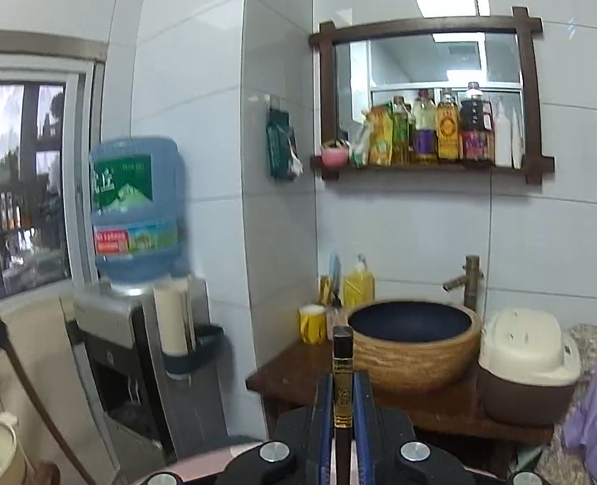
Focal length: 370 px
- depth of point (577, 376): 529 millimetres
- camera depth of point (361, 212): 1204 millimetres
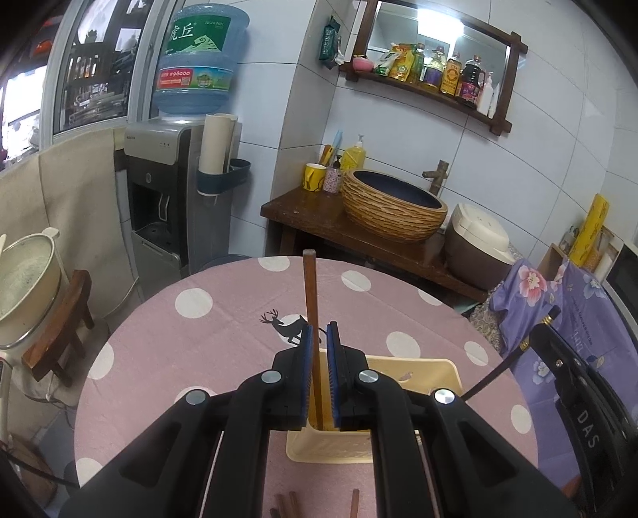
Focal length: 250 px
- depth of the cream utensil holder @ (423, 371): 204 millimetres
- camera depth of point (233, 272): 467 millimetres
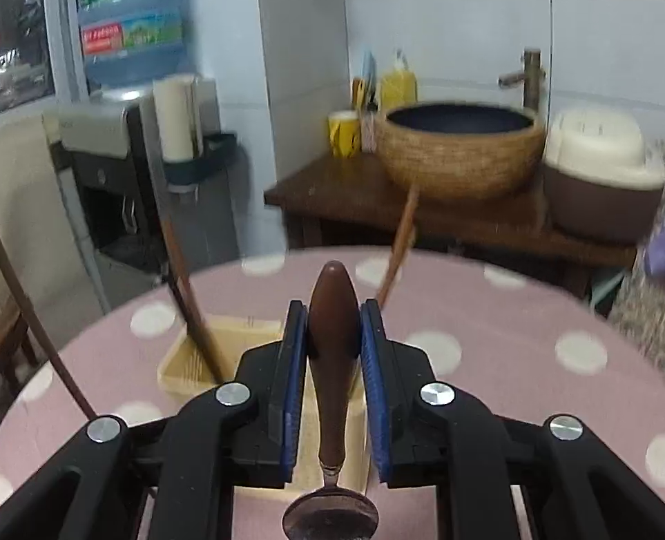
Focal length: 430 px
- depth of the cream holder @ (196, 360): 311 millimetres
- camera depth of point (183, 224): 969 millimetres
